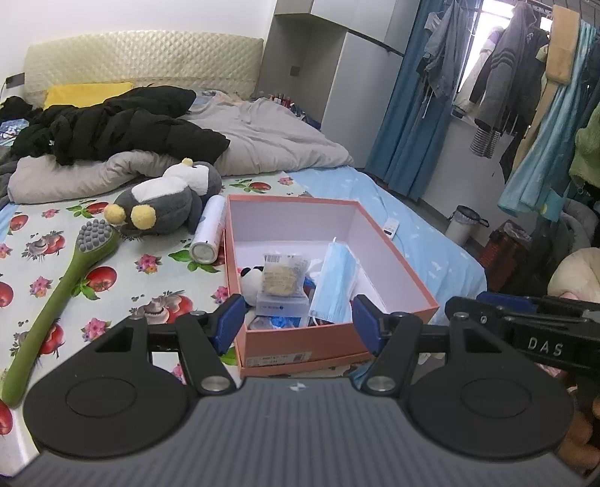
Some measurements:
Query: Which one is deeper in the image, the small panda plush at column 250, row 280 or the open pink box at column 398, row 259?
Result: the open pink box
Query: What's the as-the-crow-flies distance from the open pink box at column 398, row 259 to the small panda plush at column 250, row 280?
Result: 0.279 m
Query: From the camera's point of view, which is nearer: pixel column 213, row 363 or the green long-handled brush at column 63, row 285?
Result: pixel column 213, row 363
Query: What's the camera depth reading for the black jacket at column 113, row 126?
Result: 0.663 m
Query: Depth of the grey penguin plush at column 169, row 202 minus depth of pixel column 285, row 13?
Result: -1.064 m
